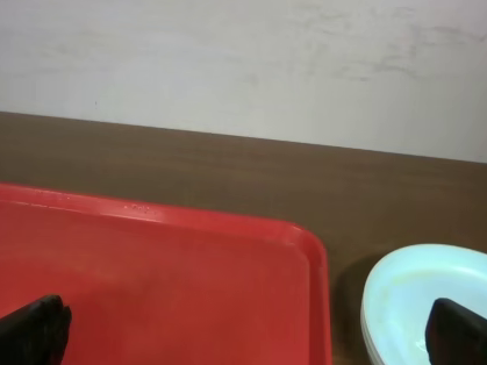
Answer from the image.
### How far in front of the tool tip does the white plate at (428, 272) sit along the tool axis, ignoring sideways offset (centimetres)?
19.8 cm forward.

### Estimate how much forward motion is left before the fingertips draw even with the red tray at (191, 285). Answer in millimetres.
Something like 190 mm.

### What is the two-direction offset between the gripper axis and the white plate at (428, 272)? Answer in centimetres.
To center the white plate at (428, 272) on the tool axis, the gripper moves 16.1 cm right and 14.4 cm down.

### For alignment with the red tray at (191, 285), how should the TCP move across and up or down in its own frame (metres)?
The in-plane displacement from the gripper axis to the red tray at (191, 285) amounts to 0.049 m left and 0.152 m down.

